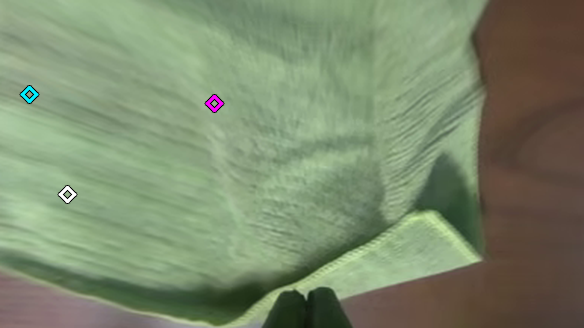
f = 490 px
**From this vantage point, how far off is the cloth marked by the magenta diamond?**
Depth: 9.9 in.

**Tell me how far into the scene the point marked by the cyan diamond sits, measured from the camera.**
Roughly 9.9 in from the viewpoint.

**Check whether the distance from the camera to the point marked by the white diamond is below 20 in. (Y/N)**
Y

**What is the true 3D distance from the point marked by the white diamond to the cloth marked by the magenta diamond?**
It's about 3.8 in.

